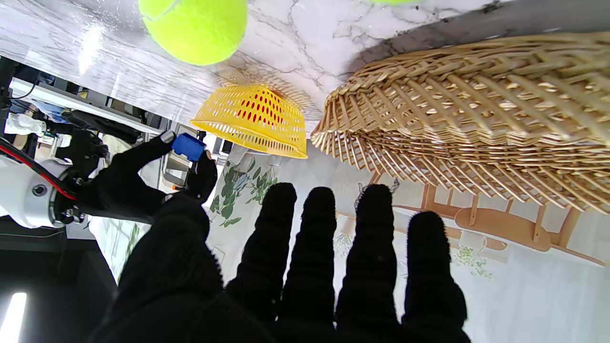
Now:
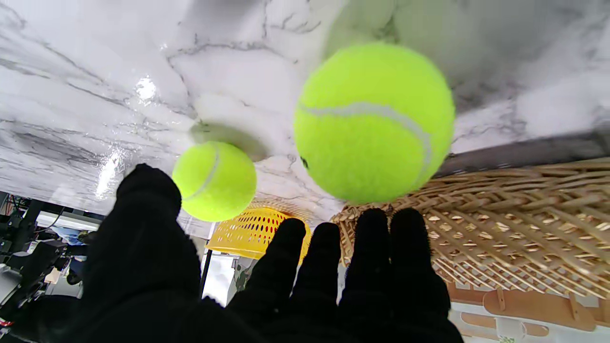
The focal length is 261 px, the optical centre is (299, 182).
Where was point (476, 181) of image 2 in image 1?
[513, 46]
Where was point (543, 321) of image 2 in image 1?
[505, 238]
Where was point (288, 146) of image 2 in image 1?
out of view
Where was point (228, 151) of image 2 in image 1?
out of view
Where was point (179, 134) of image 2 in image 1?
out of view
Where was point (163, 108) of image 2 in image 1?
out of view
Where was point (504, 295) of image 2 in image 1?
[477, 213]
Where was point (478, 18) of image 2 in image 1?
out of view
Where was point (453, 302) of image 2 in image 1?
hidden
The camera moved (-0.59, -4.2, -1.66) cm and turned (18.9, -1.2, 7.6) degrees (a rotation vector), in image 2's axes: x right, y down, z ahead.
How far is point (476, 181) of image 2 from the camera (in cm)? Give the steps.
Same point in image 1: (513, 46)
Lens distortion: small
Without the rotation = (513, 46) rotated by (-18.9, 1.2, -7.6) degrees = (484, 117)
Parallax in y = 117 - 181 = -64 px
Pixels from centre = 117 - 182 = -65 px
Depth = (focal length × move down - pixels from centre × move ahead) / parallax = (261 × (-4.2) - (-65) × (-1.66)) / (-64) = (-1096.2 - 107.9) / (-64) = -1204.1 / (-64) = 18.8 cm
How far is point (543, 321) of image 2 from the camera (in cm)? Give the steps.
Same point in image 1: (505, 238)
Lens distortion: too large to triangulate
Depth by eye ≈ 50.1 cm
